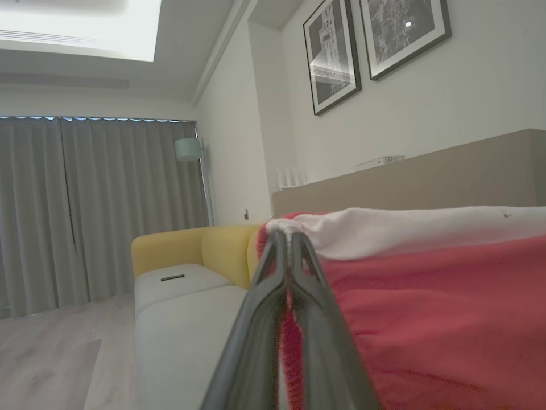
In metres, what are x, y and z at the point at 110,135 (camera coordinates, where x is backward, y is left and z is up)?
(-3.342, 1.899, 0.813)

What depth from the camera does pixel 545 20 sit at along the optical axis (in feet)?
2.59

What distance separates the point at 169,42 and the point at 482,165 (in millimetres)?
2780

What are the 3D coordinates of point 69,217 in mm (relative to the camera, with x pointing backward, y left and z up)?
(-3100, 2225, -135)

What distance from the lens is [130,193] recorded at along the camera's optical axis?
337.2 centimetres

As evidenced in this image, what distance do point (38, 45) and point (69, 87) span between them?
79.2 centimetres

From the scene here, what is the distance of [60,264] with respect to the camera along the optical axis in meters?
2.99

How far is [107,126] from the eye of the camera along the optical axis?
3342 mm

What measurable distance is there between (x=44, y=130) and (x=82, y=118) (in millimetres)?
400

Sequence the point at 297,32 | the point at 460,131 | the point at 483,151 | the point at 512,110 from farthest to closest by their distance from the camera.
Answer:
the point at 297,32
the point at 460,131
the point at 512,110
the point at 483,151

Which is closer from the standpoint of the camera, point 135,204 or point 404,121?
point 404,121

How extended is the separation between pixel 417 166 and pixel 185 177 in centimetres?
317.5

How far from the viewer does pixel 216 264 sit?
222.4 cm

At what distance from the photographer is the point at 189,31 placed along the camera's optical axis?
8.210 feet

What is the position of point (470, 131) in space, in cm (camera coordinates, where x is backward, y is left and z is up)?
(-102.1, -75.3, 28.1)

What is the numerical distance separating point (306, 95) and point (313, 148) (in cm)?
37.3

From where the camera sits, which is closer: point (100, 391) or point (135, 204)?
point (100, 391)

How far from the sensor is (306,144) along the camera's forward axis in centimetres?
201.7

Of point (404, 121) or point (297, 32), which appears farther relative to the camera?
point (297, 32)

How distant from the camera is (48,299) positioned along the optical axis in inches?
114.24

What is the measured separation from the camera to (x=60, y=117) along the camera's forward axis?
312.4 centimetres

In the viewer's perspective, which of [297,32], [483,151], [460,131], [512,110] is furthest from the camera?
[297,32]

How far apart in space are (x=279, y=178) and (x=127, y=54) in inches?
77.58
